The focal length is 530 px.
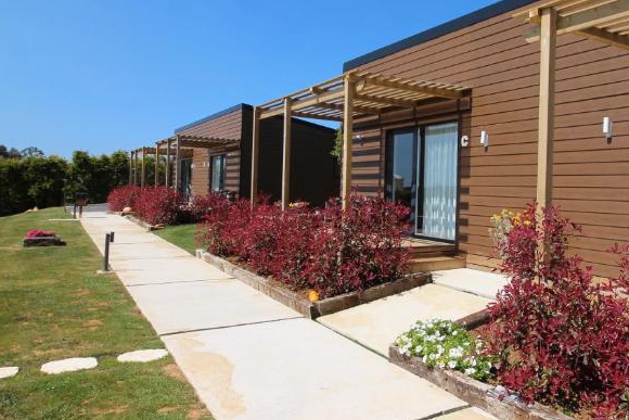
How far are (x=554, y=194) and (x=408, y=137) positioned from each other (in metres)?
3.73

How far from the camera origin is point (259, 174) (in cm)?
1853

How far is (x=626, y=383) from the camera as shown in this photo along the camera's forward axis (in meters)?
2.70

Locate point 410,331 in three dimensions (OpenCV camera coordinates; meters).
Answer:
(0.82, 1.01, 4.39)

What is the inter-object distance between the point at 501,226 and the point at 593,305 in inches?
148

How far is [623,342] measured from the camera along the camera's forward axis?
2.84 metres

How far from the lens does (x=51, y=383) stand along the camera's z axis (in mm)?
4143

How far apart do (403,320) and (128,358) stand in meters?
2.56

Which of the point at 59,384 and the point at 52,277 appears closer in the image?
the point at 59,384

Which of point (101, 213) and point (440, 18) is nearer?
point (440, 18)

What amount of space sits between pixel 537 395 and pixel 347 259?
3.62 meters

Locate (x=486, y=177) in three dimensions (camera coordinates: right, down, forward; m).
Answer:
(2.57, -0.48, 7.59)

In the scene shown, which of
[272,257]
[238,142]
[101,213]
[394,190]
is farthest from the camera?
[101,213]

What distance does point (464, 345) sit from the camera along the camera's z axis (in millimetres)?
3995

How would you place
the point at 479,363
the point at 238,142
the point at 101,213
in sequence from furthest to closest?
the point at 101,213 > the point at 238,142 > the point at 479,363

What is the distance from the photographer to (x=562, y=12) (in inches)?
179

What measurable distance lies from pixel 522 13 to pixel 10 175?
1090 inches

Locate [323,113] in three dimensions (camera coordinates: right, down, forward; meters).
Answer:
(0.25, -2.05, 11.23)

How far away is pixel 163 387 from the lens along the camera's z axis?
13.1 ft

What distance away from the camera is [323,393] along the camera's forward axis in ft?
12.5

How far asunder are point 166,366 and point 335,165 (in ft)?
48.7

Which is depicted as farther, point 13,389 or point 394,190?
point 394,190

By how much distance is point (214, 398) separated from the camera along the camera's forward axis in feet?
12.4
